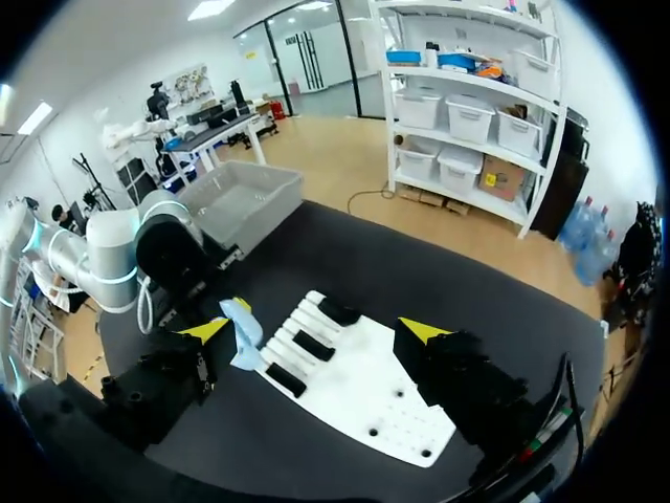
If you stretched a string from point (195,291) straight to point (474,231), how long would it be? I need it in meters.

It's about 1.636 m.

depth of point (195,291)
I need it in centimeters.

About 21.3 cm.

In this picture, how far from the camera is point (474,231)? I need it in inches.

Somewhere near 50.9 in.

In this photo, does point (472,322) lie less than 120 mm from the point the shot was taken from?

No

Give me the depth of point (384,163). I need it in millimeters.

2048 mm.

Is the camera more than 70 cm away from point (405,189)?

Yes

